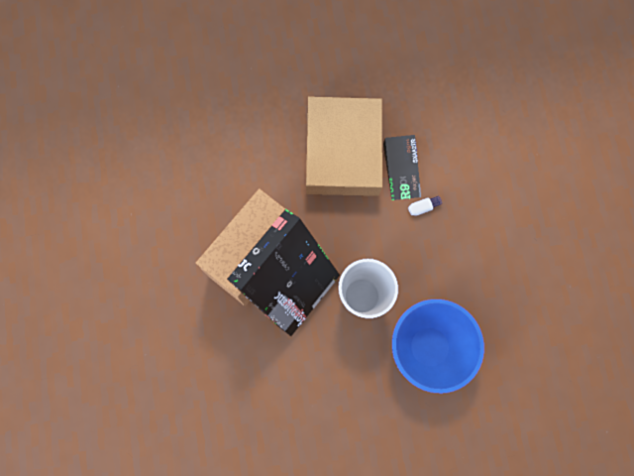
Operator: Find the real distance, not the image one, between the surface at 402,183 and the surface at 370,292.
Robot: about 0.157 metres
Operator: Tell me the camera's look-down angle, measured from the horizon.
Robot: about 77 degrees
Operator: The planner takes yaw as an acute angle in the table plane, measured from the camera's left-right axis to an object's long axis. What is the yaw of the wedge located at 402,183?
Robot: about 83 degrees
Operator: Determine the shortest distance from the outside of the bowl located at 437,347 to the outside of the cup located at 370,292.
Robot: about 0.022 metres
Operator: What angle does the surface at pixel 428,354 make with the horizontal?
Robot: about 0 degrees
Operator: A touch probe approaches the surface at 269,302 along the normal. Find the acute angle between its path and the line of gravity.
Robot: about 63 degrees
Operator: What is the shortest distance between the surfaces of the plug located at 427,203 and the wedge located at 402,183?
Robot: about 0.007 metres
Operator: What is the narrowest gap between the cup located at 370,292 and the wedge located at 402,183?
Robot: about 0.114 metres
